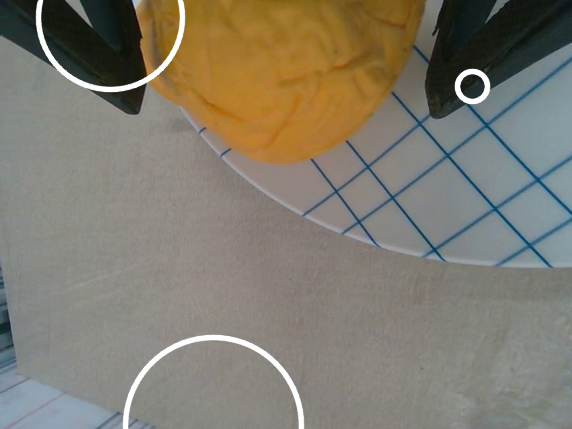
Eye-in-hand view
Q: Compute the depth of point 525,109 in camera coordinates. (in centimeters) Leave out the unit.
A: 9.2
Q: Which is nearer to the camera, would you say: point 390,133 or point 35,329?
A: point 390,133
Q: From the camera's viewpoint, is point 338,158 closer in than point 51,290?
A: Yes.
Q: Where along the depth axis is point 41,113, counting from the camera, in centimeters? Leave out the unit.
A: 18.9
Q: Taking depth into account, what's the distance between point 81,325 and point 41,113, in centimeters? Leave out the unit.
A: 12.0
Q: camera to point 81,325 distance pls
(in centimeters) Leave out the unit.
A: 20.2
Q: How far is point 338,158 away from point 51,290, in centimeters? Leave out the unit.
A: 19.6
